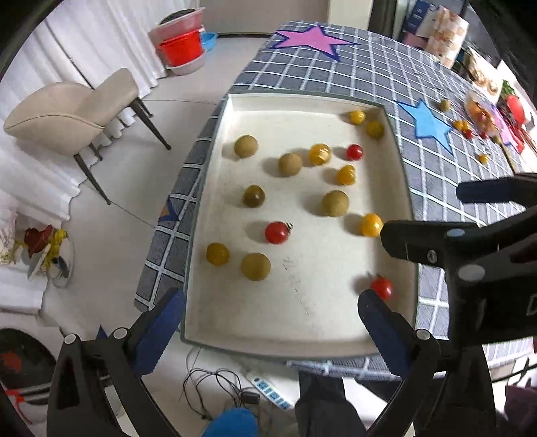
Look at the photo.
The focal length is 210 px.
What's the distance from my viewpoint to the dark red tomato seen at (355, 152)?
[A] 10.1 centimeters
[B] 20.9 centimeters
B
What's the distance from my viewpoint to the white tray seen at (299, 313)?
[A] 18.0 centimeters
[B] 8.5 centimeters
A
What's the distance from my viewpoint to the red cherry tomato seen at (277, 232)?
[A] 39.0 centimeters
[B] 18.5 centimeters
B
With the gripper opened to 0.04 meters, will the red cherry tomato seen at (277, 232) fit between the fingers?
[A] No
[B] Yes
B
